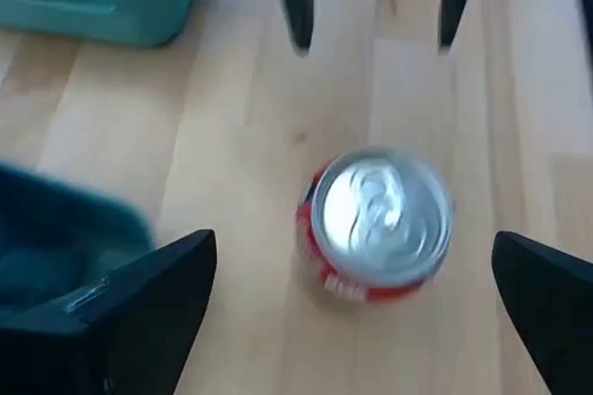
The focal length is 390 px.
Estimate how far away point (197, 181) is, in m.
0.278
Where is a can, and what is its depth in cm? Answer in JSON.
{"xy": [378, 221], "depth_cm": 14.9}
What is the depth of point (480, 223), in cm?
28.0
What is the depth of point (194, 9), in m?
0.327
